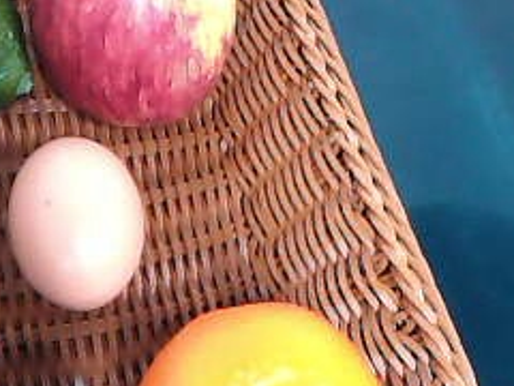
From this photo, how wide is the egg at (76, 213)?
~4.2 cm
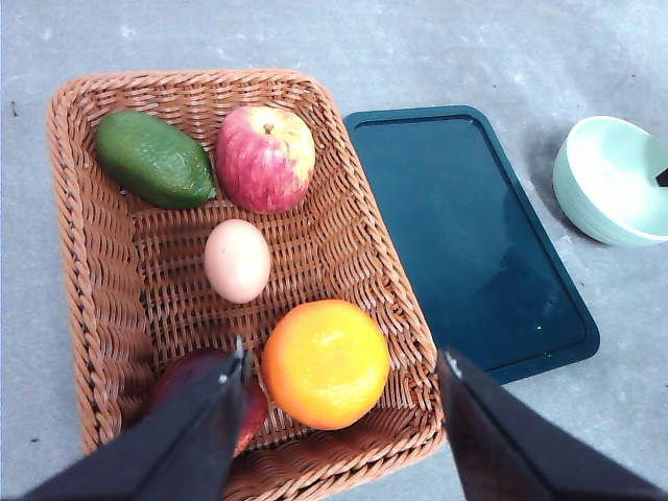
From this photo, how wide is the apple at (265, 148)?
~6.8 cm
